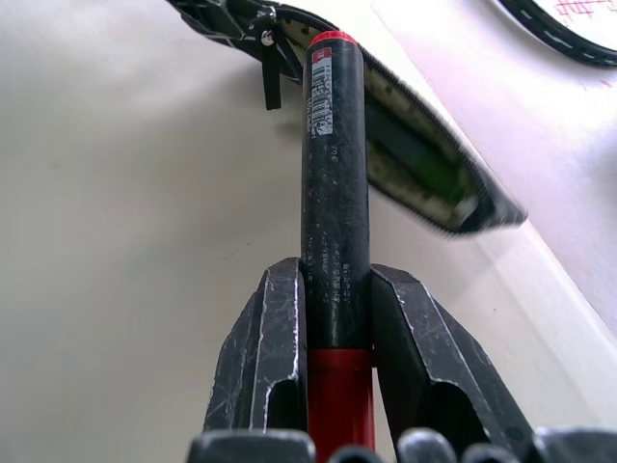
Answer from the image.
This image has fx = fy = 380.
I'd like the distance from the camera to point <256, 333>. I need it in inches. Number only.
2.6
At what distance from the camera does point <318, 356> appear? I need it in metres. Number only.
0.082
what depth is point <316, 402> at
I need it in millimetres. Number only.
80
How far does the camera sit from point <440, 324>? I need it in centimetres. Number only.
6.7
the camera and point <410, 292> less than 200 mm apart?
yes
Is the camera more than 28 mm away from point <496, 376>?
yes
